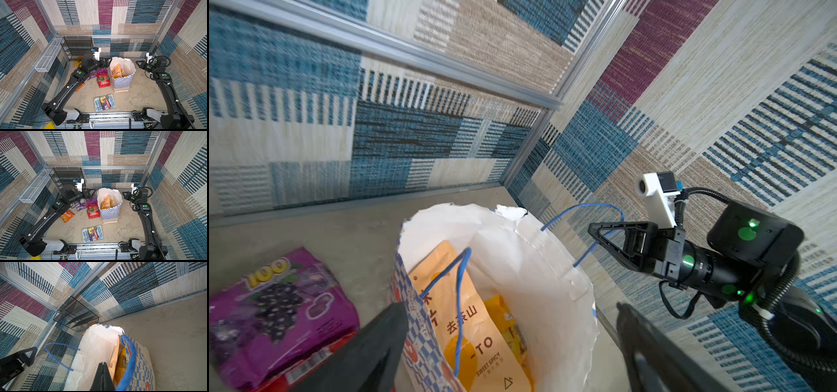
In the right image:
Input: Estimate the distance that separates the spot at pixel (410,178) and the pale orange packet @ (453,306). Answer in a sentence.
Output: From the spot at pixel (410,178) to the pale orange packet @ (453,306) it is 17.3 in.
Input: does the pale orange packet @ (453,306) sit closer to the lens than the spot at pixel (315,250) does
Return a boolean.
Output: true
Input: Find the distance between the spot at pixel (410,178) and the camera. Answer in a sentence.
Output: The camera is separated from the spot at pixel (410,178) by 25.7 in.
